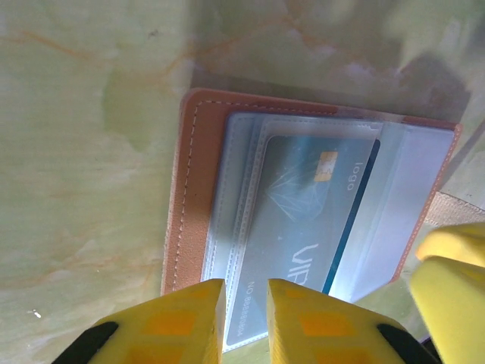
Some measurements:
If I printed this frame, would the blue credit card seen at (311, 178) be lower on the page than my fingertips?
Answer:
No.
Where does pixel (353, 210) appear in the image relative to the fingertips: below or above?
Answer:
In the image, pixel (353, 210) is above the fingertips.
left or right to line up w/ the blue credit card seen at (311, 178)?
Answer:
Right, no doubt.
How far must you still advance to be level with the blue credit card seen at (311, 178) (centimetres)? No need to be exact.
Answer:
2 centimetres along the approach axis.
